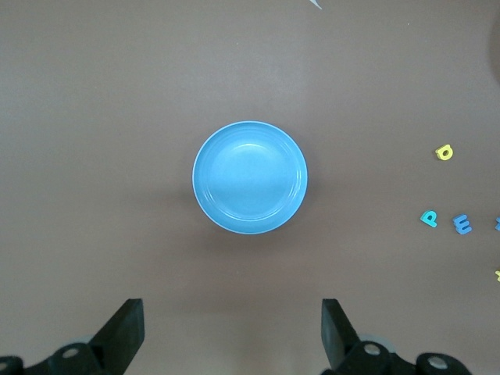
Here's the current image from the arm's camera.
I'm teleoperating. How do I nudge the gripper in its own frame to get to the blue plate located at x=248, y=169? Measure in centimetres. Reply in plain English. -> Move 0.3 centimeters right, 6.6 centimeters up and 37.8 centimeters forward.
